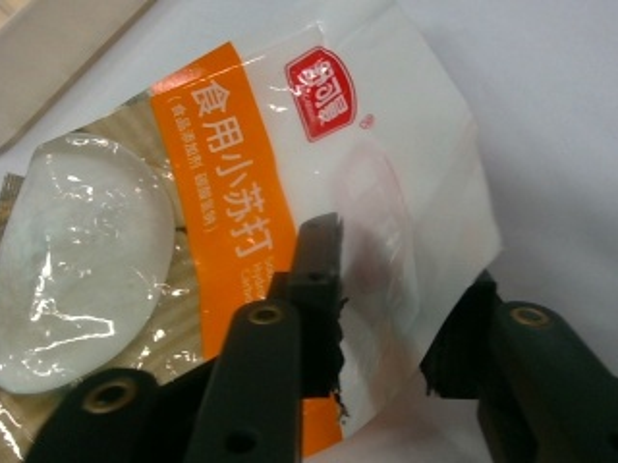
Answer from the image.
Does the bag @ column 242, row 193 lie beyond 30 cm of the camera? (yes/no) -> No.
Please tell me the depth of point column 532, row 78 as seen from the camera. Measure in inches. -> 6.0 in.
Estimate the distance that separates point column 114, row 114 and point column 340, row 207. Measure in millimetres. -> 115 mm.
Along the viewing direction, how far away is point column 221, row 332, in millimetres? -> 114 mm.
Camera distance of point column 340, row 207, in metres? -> 0.113 m.
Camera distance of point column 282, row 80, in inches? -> 6.1 in.
